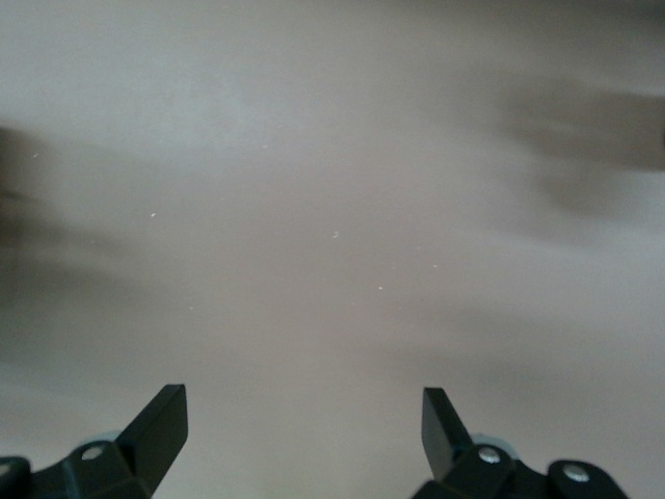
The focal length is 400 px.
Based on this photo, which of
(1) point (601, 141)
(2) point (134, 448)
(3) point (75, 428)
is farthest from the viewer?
(3) point (75, 428)

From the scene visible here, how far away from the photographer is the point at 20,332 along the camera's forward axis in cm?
61.6

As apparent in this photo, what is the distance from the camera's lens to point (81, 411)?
0.635 metres

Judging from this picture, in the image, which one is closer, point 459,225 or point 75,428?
point 459,225

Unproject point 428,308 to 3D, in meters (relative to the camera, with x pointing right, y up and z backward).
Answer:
(0.135, -0.083, -0.583)

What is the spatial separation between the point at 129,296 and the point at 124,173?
0.599ft

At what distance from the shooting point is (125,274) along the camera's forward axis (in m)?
0.594

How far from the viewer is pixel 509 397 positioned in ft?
1.967

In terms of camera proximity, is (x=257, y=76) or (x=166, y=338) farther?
(x=166, y=338)

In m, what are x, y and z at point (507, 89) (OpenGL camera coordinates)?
(0.228, 0.213, -0.528)

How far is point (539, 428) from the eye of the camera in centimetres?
60.5

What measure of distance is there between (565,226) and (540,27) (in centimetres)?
26.3

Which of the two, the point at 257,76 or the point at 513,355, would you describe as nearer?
the point at 257,76

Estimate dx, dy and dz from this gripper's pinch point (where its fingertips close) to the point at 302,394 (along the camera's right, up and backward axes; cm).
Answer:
(-3.9, -15.9, -45.0)

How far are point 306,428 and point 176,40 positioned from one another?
0.591 m

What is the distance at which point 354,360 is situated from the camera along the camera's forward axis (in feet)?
1.972

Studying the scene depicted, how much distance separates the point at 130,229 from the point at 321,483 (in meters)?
0.492

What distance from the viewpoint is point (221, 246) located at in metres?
0.581

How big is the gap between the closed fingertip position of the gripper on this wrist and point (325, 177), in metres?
0.425

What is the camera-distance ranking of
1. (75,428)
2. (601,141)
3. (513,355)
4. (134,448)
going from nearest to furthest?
(134,448) → (601,141) → (513,355) → (75,428)

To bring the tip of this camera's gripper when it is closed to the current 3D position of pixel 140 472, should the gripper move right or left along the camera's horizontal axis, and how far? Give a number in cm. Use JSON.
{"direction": "left", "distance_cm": 4.6}

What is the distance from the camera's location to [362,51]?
52.8cm

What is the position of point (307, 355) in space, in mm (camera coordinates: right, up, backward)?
(-42, -156, -603)

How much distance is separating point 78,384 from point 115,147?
374 mm

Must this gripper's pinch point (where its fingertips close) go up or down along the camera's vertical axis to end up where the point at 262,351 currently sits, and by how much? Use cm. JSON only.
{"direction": "down", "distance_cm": 9.2}

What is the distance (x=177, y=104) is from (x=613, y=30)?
58.0cm

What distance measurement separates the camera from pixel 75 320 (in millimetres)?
610
